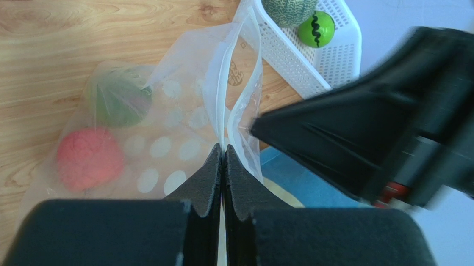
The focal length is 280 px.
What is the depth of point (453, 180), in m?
0.141
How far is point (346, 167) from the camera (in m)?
0.166
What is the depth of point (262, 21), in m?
0.451
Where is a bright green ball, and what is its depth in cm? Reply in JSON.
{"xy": [316, 29], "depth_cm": 62.3}
